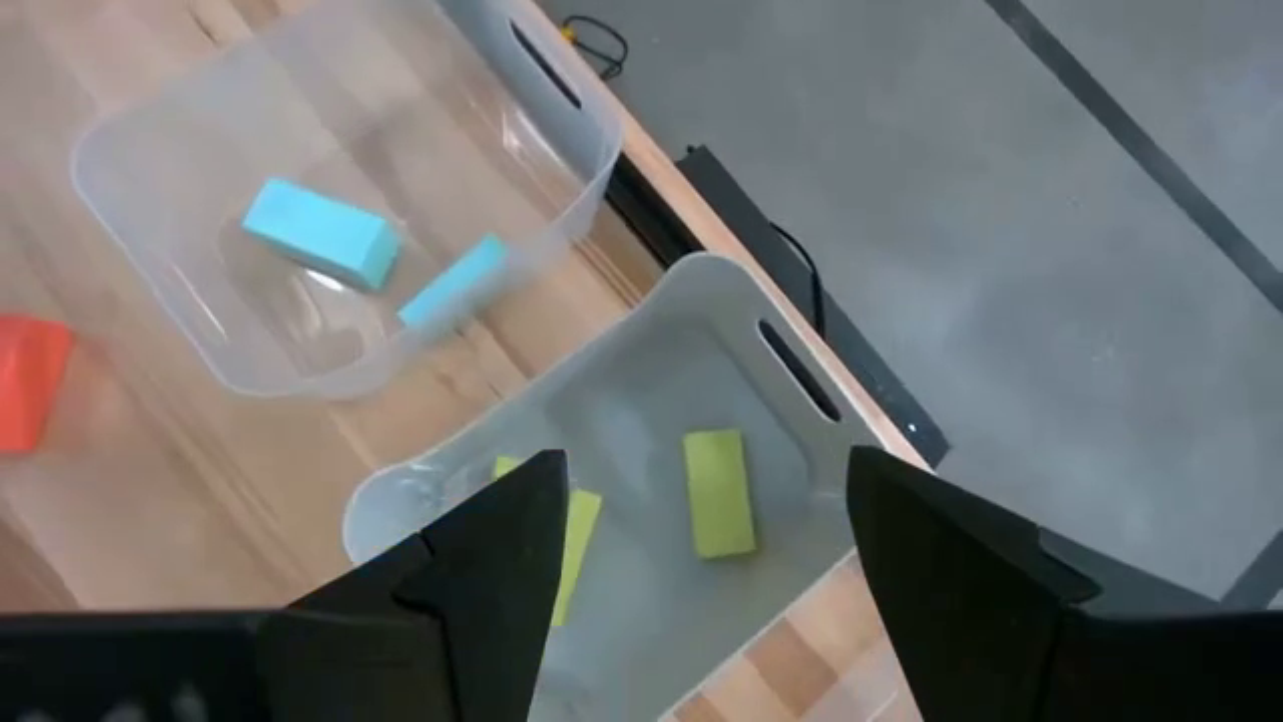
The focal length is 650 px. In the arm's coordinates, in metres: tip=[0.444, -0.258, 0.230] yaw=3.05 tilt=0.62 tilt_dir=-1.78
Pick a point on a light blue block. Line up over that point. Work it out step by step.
Light blue block: at (317, 229)
Where the gripper would land: (634, 512)
Error right in the image ≈ -0.158 m
Error up in the image ≈ 0.130 m
Image right, in the arm's axes = (cos(yaw), sin(yaw)) = (cos(3.05), sin(3.05)) = (-0.996, 0.091)
Image up, in the arm's axes = (-sin(yaw), cos(yaw)) = (-0.091, -0.996)
Move = error right × image right + error up × image up = -0.158 × (-0.996, 0.091) + 0.130 × (-0.091, -0.996) = (0.146, -0.144) m
Goal = tip + move = (0.444, -0.258) + (0.146, -0.144) = (0.590, -0.402) m
Length of the move = √(0.146² + (-0.144)²) = 0.205 m
Lined up before moving (within 0.02 m)? 0.205 ≥ 0.02, so no
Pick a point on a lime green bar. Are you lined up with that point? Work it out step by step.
Lime green bar: at (586, 502)
Where the gripper would land: (634, 512)
Error right in the image ≈ -0.024 m
Error up in the image ≈ 0.004 m
Image right, in the arm's axes = (cos(yaw), sin(yaw)) = (cos(3.05), sin(3.05)) = (-0.996, 0.091)
Image up, in the arm's axes = (-sin(yaw), cos(yaw)) = (-0.091, -0.996)
Move = error right × image right + error up × image up = -0.024 × (-0.996, 0.091) + 0.004 × (-0.091, -0.996) = (0.024, -0.006) m
Goal = tip + move = (0.444, -0.258) + (0.024, -0.006) = (0.468, -0.264) m
Length of the move = √(0.024² + (-0.006)²) = 0.025 m
Lined up (within 0.02 m)? 0.025 ≥ 0.02, so no
